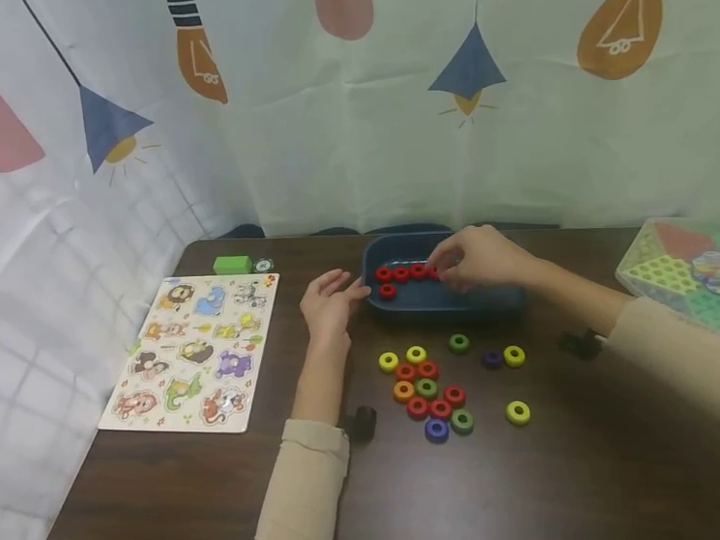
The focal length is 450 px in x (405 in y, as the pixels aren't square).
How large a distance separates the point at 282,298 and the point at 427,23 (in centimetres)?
50.5

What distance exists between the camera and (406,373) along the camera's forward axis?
633 millimetres

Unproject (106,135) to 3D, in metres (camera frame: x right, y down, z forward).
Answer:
(-0.368, -0.217, 0.616)

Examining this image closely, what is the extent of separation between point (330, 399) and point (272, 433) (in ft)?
0.422

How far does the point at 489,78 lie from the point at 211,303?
0.580 metres

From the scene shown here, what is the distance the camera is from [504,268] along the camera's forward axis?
533mm

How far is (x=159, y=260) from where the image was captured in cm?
79.6

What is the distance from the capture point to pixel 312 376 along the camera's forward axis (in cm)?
54.8

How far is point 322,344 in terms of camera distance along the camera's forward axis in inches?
22.24

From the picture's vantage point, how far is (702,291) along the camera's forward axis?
0.669m

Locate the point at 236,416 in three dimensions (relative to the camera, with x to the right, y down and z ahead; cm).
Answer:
(-17.2, 22.6, 62.7)

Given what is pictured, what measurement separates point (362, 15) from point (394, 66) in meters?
0.084

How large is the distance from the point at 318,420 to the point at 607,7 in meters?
0.612

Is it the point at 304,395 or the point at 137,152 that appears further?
the point at 137,152

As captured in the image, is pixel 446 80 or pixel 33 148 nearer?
pixel 33 148

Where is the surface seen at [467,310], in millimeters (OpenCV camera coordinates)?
(165, 69, 711)

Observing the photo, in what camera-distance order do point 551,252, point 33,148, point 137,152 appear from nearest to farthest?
point 33,148
point 137,152
point 551,252

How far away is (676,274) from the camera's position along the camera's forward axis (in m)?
0.690

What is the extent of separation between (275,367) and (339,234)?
339 millimetres

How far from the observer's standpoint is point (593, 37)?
1.727 ft

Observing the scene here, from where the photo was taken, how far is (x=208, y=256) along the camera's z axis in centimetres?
86.0

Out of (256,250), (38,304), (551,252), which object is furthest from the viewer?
(551,252)
